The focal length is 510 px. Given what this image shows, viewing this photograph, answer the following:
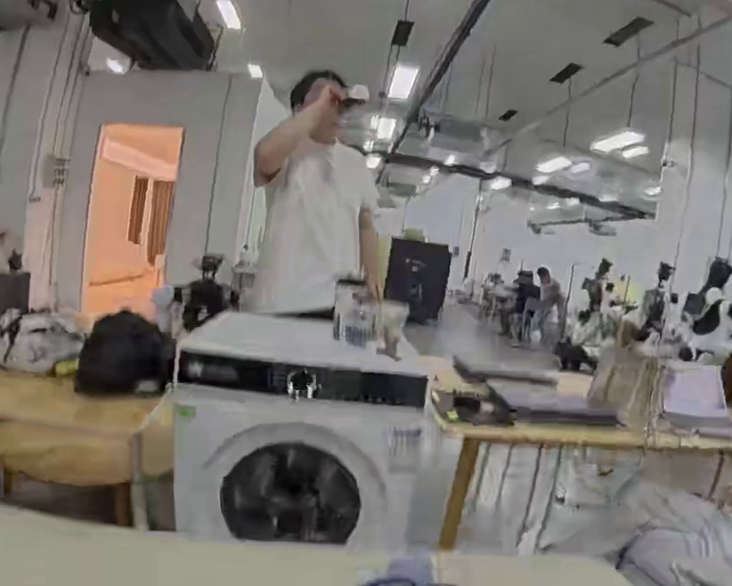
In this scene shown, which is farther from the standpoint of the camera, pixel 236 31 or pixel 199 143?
pixel 236 31

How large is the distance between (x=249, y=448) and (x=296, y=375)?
0.678ft

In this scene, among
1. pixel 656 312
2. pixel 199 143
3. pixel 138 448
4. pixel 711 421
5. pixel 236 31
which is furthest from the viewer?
pixel 236 31

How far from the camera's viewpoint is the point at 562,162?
8360 millimetres

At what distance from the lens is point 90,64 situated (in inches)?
213.98

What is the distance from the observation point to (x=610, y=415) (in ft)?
3.863

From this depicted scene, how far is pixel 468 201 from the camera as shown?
8122 millimetres

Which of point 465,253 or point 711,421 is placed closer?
point 711,421

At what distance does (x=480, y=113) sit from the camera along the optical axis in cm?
855.2

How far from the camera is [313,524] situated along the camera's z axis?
3.886ft

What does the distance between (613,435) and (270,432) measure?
0.844 meters

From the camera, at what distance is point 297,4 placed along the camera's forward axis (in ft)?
23.578

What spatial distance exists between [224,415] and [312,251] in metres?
0.712

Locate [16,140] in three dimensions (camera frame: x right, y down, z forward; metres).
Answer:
(-3.939, -1.847, 4.774)

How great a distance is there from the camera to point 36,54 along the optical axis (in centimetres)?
471.1

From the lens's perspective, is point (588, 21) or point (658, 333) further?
point (588, 21)

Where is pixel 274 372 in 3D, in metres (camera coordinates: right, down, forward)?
(-0.202, 0.171, 1.092)

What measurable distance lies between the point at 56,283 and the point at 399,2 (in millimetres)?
6123

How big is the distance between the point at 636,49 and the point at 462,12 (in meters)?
2.757

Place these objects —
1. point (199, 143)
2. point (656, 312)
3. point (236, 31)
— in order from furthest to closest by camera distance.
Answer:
point (236, 31) → point (199, 143) → point (656, 312)

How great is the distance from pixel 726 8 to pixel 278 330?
6816 millimetres

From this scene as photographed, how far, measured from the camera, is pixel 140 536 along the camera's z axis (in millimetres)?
785

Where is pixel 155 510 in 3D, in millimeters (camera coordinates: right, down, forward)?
(-558, 540, 1158)
